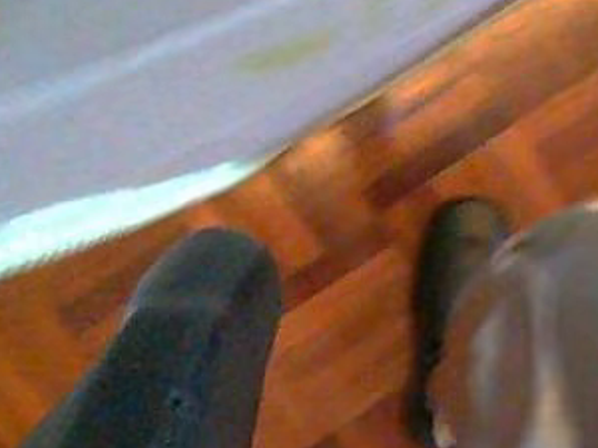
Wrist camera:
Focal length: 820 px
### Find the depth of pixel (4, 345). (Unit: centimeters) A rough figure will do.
The distance between the lens and pixel (4, 345) is 68 centimeters.

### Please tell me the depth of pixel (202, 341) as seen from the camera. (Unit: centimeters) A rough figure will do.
Relative to the camera, pixel (202, 341) sits at a depth of 7 centimeters.

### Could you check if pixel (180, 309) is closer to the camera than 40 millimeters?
No

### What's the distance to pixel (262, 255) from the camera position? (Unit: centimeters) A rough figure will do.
The z-distance from the camera to pixel (262, 255) is 10 centimeters.

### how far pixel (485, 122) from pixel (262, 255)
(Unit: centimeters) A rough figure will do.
Between pixel (485, 122) and pixel (262, 255), the distance is 53 centimeters.

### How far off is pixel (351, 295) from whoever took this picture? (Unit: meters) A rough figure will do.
Pixel (351, 295) sits 0.64 meters from the camera.

